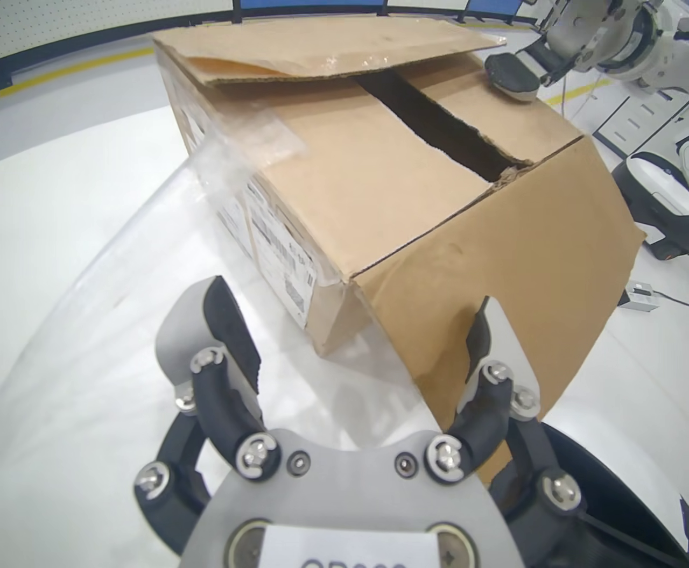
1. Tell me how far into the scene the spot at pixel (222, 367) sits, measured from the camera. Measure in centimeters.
It's 8.2cm away.
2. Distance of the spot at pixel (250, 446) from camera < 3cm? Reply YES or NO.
NO.
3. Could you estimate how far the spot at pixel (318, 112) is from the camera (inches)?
Roughly 6.3in.
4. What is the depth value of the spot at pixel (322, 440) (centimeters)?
22.0cm.
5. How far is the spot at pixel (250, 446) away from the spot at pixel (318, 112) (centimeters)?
~17.9cm
